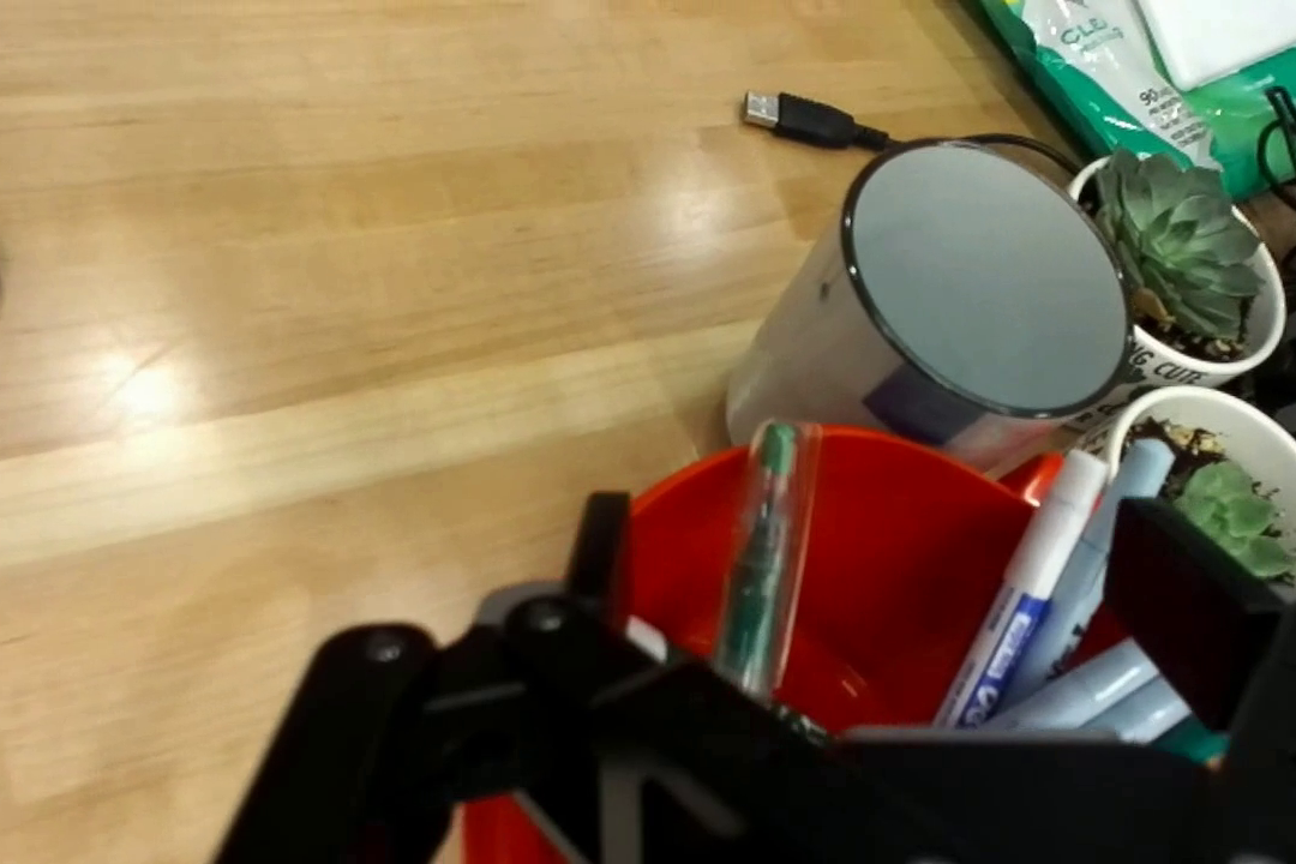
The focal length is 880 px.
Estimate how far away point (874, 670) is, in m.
0.230
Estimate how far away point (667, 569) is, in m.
0.185
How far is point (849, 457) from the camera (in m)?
0.189
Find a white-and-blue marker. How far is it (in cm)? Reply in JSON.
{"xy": [1050, 538], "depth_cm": 18.8}
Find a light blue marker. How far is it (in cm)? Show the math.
Location: (1146, 463)
Edge pixels: (1020, 701), (1158, 441)
Size in pixels = √((1158 - 1020)² + (701 - 441)²) = 294 px
True size ≈ 6.3 cm
Distance = focal length · true size / size in pixels = 880 · 6.3 / 294 = 18.9 cm
